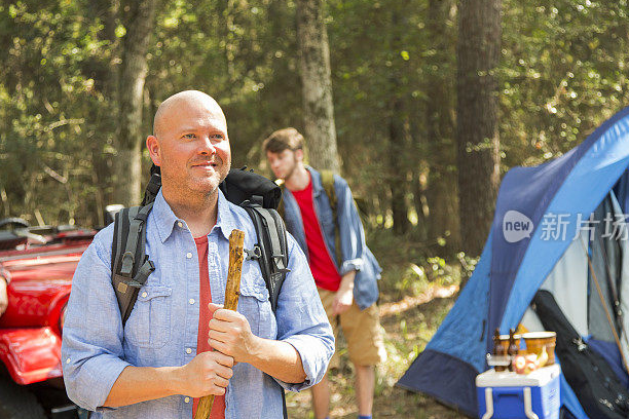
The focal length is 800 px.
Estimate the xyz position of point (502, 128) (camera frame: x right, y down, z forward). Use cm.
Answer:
(244, -105, 1043)

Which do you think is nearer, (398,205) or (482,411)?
(482,411)

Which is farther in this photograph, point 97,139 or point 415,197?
point 415,197

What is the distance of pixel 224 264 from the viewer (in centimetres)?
218

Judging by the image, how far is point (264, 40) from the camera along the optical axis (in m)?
13.3

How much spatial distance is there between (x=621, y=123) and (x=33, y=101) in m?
9.20

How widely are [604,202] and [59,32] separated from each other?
8480 mm

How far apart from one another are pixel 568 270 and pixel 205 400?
4.69 metres

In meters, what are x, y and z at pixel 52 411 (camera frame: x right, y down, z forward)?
(-1.40, 1.08, 4.29)

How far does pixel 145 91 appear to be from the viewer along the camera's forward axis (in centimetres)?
1363

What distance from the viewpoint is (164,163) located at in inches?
86.9

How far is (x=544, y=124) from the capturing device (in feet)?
31.1

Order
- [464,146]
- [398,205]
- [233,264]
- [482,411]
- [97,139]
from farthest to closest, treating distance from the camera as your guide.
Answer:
[398,205]
[97,139]
[464,146]
[482,411]
[233,264]

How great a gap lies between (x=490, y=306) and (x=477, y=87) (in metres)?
3.79

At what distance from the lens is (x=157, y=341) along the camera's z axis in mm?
2060

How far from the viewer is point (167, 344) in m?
2.06

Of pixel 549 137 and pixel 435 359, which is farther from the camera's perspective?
pixel 549 137

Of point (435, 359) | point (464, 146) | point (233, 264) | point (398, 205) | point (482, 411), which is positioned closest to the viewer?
point (233, 264)

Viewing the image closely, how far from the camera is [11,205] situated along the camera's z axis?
42.8 feet

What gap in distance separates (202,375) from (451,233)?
1095 cm

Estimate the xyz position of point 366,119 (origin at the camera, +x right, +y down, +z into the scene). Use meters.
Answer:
(0.84, -1.46, 13.01)

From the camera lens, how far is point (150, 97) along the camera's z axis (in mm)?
13852

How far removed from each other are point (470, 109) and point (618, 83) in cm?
160
